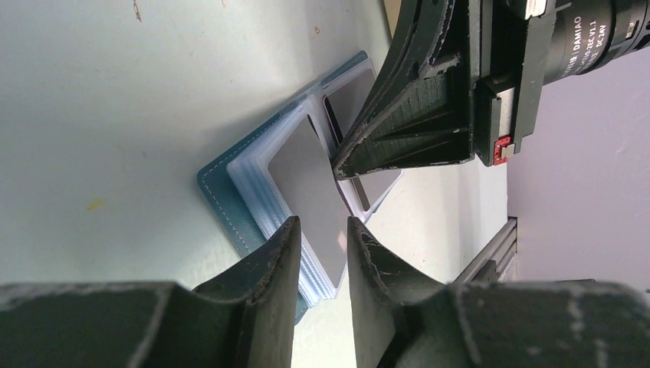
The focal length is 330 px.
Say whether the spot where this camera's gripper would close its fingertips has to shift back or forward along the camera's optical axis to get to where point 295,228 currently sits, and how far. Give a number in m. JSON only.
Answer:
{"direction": "back", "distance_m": 0.019}

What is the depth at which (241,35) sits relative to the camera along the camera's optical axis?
0.16 m

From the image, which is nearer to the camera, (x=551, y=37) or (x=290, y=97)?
(x=551, y=37)

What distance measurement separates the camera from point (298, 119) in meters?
0.17

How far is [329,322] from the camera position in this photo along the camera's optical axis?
21.5 centimetres

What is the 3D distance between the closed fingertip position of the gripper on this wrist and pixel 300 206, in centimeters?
2.1

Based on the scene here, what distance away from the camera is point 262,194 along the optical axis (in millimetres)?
147

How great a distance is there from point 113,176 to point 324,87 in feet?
0.40

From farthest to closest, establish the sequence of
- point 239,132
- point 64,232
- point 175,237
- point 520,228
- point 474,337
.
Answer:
point 520,228 > point 239,132 > point 175,237 > point 64,232 > point 474,337

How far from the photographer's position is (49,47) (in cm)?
10.3

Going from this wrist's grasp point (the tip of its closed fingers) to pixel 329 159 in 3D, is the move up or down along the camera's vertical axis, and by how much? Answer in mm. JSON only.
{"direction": "up", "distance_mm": 33}

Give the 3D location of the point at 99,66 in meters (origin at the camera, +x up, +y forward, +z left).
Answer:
(0.041, 0.113, 0.079)

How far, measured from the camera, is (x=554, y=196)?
634 millimetres

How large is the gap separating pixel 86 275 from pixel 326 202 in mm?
117

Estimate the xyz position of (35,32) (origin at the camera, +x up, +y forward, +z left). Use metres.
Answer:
(0.047, 0.100, 0.089)

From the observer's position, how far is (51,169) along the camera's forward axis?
0.340 ft

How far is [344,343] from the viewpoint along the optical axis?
0.23 meters

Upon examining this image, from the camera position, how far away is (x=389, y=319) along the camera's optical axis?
0.05 metres

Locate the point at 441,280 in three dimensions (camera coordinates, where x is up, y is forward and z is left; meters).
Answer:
(-0.107, 0.368, -0.129)

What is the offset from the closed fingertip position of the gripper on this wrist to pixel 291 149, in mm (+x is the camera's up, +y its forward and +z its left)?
(36, 15, 16)

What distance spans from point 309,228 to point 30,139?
0.12m

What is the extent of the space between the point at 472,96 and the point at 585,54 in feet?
0.16

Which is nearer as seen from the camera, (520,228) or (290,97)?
(290,97)

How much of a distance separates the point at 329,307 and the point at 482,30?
175 millimetres

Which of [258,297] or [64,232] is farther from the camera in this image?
[64,232]

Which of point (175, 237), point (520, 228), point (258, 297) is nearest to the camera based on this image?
point (258, 297)

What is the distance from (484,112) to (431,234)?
8.20 inches
